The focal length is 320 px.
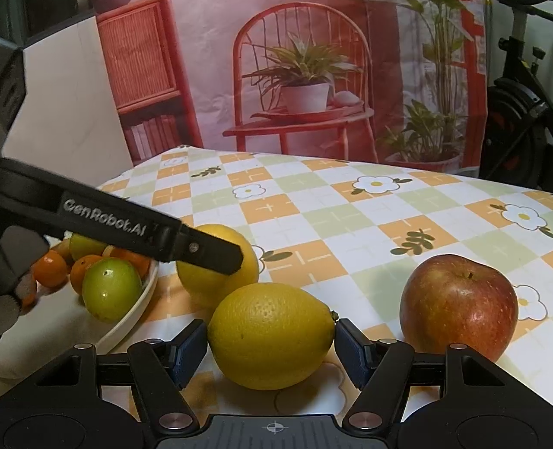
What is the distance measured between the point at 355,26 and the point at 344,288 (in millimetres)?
871

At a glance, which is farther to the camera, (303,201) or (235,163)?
(235,163)

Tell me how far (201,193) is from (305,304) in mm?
318

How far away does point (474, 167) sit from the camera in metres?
1.101

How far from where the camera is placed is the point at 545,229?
0.804ft

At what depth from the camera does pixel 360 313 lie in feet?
0.660

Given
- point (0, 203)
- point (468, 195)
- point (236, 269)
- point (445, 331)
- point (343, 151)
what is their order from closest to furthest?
point (0, 203), point (445, 331), point (236, 269), point (468, 195), point (343, 151)

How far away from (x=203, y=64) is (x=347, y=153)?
20.07 inches

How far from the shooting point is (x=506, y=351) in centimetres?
14.8

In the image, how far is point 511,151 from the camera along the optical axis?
98.5cm

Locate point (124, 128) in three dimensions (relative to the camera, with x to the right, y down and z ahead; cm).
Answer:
(-41.8, -27.4, 79.9)

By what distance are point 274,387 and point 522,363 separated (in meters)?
0.150

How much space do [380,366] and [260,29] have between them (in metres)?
0.892

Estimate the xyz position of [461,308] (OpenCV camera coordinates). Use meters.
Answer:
(0.082, 0.036, 0.123)

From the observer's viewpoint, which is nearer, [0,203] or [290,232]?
[0,203]

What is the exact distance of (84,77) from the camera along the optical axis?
943 mm

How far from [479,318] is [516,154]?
1.232 meters

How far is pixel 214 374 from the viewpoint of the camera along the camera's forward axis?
0.570 ft

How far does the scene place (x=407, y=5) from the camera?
0.779 m

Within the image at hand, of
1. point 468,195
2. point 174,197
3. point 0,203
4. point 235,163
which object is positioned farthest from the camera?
point 235,163

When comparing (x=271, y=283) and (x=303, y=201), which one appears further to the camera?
(x=303, y=201)

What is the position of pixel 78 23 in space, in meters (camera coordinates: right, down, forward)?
(-0.712, -0.755, 0.842)

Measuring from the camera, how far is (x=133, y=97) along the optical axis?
76.7 centimetres
